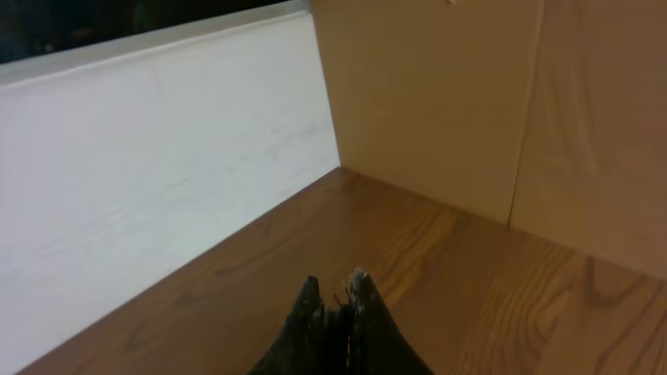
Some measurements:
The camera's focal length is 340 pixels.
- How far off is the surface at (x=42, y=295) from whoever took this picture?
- Around 0.481 meters.
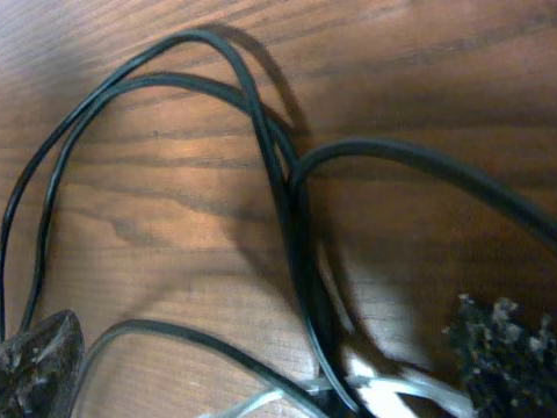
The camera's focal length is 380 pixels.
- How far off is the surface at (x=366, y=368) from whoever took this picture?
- Around 0.110 meters.
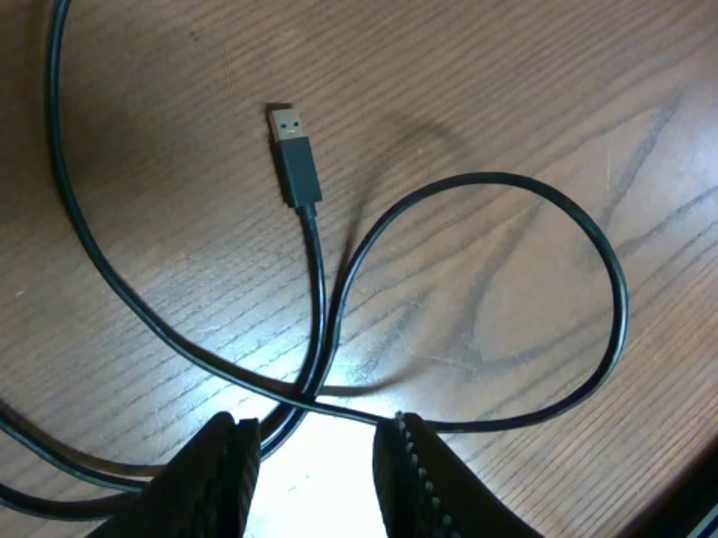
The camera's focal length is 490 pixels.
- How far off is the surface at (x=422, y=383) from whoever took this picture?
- Around 0.234 meters.
